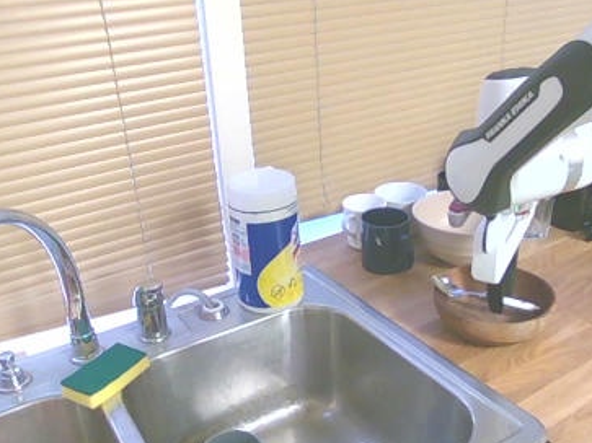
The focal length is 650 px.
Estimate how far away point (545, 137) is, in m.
0.601
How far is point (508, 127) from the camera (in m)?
0.636
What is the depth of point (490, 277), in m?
0.824
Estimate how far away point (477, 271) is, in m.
0.830
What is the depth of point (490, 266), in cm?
81.7
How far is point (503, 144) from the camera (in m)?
0.648
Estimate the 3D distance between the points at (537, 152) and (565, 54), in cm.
10.4
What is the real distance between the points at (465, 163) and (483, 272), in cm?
18.8
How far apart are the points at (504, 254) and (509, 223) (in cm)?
4.1
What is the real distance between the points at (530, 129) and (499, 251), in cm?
23.9
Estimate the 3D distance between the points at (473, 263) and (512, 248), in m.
0.079
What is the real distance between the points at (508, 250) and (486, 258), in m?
0.050
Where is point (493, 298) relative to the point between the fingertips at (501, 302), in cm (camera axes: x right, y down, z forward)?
-2.4, -1.0, -3.9
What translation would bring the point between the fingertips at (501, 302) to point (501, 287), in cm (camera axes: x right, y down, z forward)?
-1.9, -2.8, -6.1
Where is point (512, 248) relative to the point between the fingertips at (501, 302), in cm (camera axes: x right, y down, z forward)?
-1.0, -8.4, -8.2
